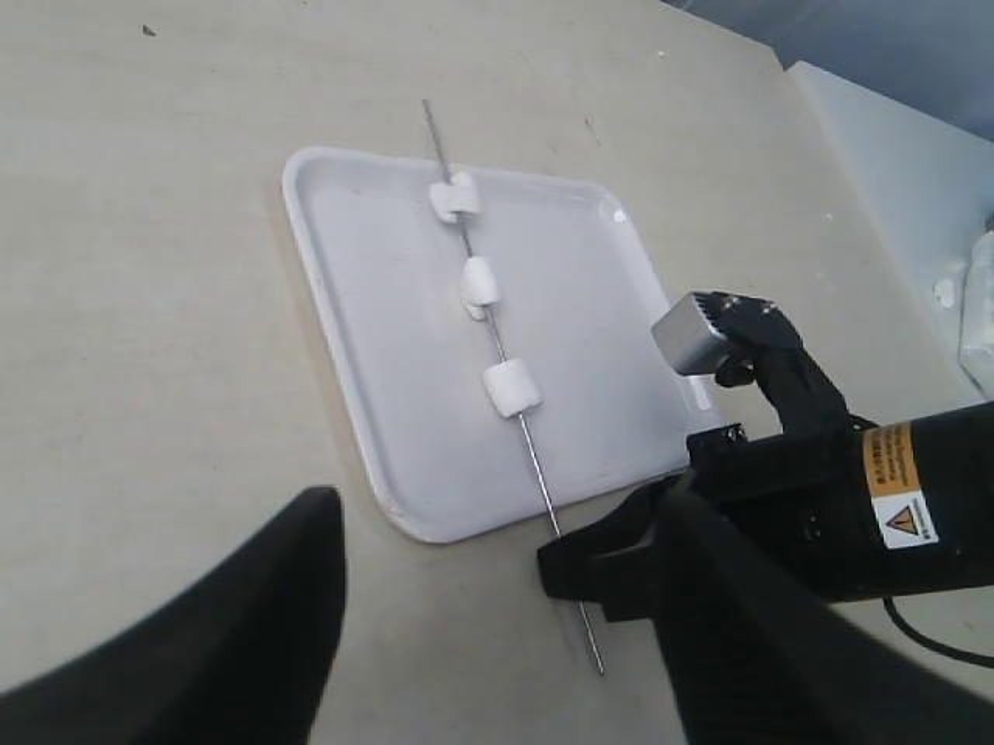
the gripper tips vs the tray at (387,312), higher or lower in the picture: Lower.
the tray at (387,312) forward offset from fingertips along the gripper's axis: 0.236 m.
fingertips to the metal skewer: 0.253 m.
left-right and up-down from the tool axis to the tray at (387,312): 0.052 m to the left; 0.042 m down.
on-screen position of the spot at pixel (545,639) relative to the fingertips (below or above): Below.
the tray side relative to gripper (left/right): Left.
